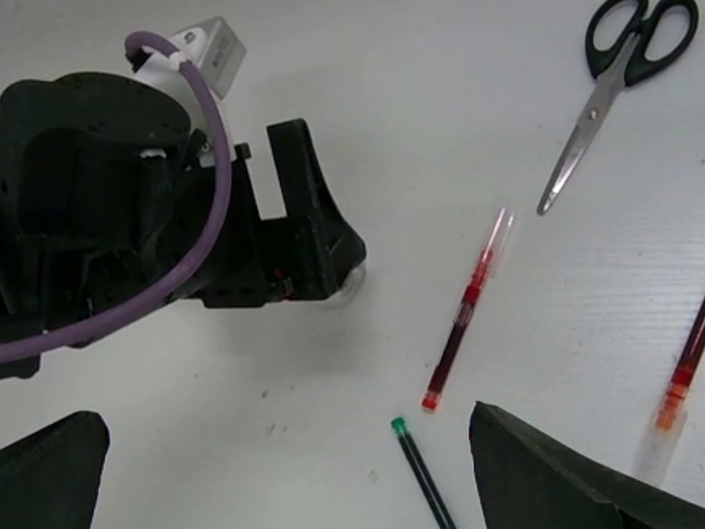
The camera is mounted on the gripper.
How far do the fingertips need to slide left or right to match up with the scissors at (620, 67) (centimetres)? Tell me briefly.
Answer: 21 centimetres right or so.
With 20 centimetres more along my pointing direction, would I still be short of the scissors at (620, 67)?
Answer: Yes.
